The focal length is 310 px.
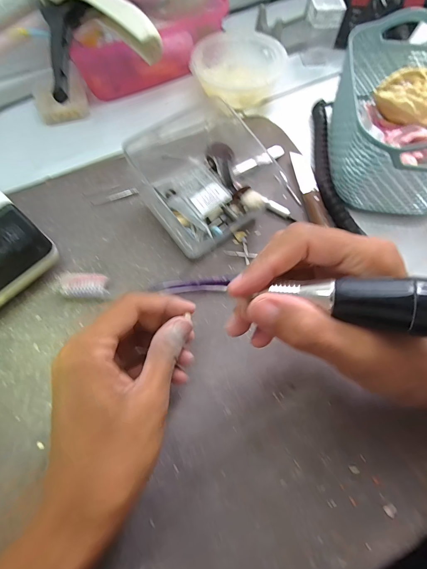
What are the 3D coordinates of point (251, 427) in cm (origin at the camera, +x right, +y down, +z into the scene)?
(2.7, 10.2, 22.2)

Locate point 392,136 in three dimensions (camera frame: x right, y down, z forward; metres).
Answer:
(0.163, -0.134, 0.282)

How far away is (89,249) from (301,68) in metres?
0.353

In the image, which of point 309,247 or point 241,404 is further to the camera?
point 241,404

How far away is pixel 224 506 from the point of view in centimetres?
20.3

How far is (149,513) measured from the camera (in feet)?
0.656

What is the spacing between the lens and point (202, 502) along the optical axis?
0.204 m

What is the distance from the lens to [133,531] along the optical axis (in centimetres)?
19.6

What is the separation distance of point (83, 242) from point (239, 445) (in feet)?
0.705

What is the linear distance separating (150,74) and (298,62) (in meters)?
0.192

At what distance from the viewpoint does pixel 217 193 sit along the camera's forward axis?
27.1 centimetres

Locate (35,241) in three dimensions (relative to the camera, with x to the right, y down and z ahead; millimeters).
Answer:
(-136, -32, 237)

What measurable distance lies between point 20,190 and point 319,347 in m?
0.316

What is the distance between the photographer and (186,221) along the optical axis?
27.7cm

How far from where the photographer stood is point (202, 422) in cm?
22.3

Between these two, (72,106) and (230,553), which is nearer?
(230,553)

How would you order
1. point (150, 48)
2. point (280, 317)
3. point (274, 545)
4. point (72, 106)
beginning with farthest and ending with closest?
point (72, 106) → point (150, 48) → point (274, 545) → point (280, 317)

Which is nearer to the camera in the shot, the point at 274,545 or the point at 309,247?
the point at 309,247

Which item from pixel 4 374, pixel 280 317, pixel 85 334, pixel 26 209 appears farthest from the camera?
pixel 26 209

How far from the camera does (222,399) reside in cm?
23.0

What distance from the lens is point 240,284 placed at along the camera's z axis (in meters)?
0.154

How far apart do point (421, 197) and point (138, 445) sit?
0.295 metres

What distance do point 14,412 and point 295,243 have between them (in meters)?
0.228
